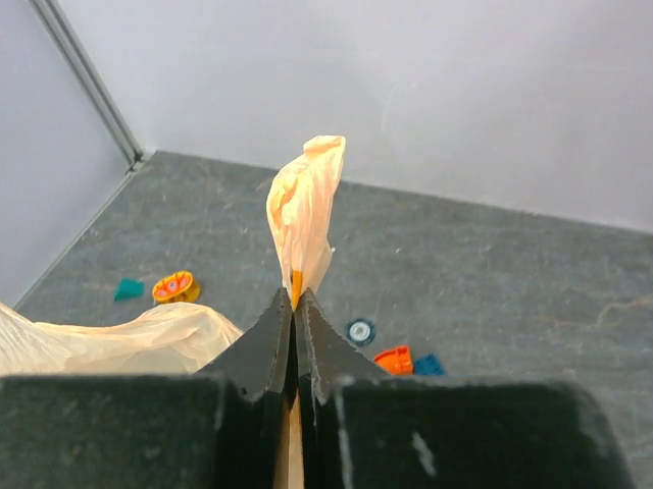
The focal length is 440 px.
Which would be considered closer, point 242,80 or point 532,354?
point 532,354

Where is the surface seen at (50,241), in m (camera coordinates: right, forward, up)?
(-0.534, 0.816, 0.005)

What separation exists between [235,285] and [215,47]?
36.8 cm

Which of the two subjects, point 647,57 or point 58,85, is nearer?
point 647,57

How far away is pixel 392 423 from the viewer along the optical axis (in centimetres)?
3.2

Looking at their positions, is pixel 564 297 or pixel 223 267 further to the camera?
pixel 223 267

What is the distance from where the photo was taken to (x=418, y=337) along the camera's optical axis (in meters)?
0.58

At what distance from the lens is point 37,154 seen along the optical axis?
752 millimetres

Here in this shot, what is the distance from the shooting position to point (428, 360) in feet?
1.79

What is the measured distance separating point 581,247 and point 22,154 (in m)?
0.90

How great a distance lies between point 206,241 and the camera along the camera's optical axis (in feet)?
2.40

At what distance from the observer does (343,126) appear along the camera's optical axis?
697 mm

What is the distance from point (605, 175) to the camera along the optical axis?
602 mm

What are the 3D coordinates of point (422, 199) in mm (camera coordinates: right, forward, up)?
(156, 728, 74)

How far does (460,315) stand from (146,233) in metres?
0.54

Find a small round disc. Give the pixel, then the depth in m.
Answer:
[360,331], 0.590 m

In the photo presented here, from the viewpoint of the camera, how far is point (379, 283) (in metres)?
0.64

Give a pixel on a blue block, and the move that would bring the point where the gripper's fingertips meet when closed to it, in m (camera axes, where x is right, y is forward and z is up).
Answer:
(428, 364), offset (0.133, 0.394, -0.128)

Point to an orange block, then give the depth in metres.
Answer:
(396,359), 0.546 metres

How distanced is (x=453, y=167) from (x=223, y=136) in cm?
41.5
